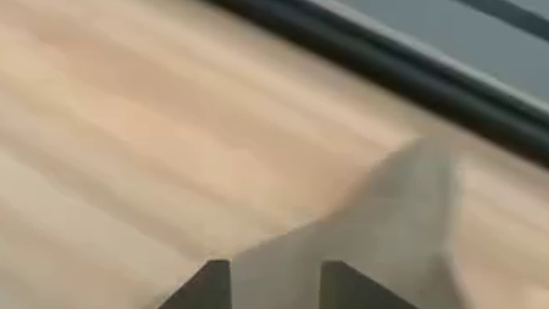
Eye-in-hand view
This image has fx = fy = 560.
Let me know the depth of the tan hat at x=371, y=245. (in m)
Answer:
0.283 meters.
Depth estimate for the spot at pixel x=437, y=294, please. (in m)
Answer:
0.278 meters.
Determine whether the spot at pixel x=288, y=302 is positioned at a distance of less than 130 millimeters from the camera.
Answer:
No.
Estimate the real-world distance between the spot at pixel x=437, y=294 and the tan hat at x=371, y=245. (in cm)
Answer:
3.9 centimeters.
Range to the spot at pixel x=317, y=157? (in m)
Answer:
0.314 meters.
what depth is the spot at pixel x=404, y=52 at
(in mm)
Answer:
347 millimeters.
